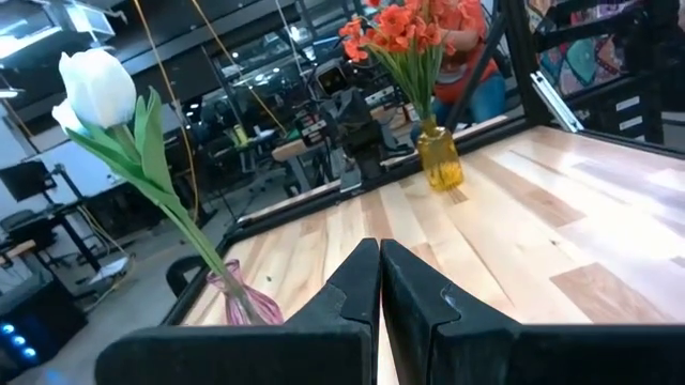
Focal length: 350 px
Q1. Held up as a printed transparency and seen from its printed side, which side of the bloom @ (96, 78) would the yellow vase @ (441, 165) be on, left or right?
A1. Right

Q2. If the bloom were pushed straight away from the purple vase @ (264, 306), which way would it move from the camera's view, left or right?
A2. Left

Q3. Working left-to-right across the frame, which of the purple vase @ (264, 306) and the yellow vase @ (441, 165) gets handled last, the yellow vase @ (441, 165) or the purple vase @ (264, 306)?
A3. The yellow vase

